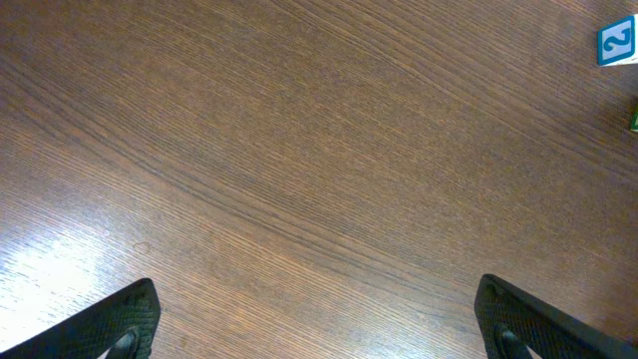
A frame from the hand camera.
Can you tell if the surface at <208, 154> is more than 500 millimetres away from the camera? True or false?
False.
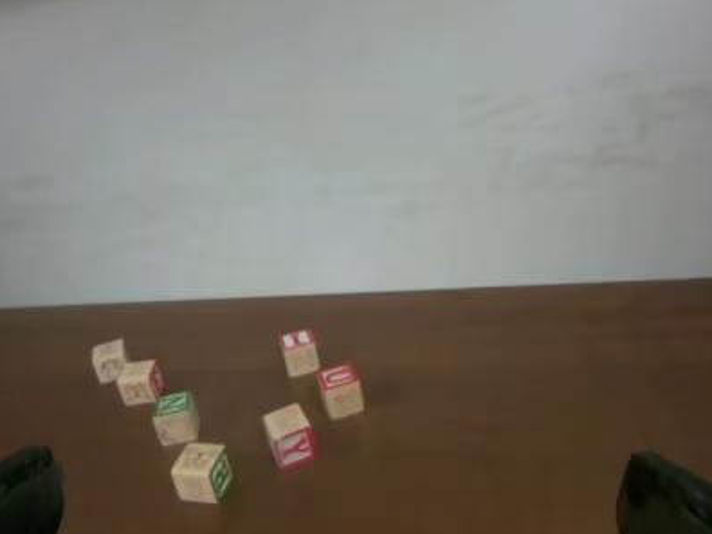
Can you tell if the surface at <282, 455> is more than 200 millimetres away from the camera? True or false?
True.
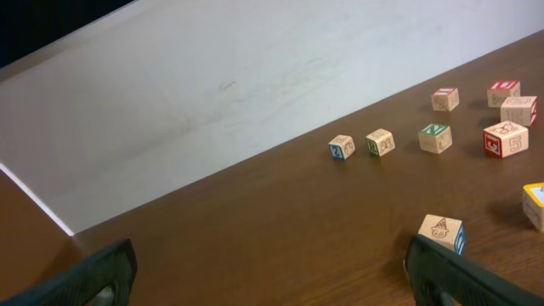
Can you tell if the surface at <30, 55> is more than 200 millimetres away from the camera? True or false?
True.
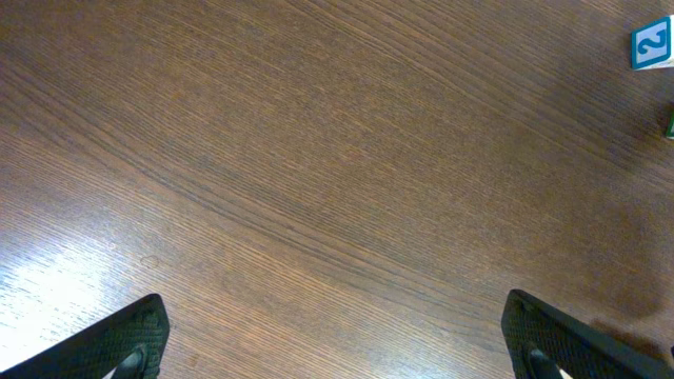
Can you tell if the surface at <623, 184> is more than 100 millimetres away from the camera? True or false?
True.
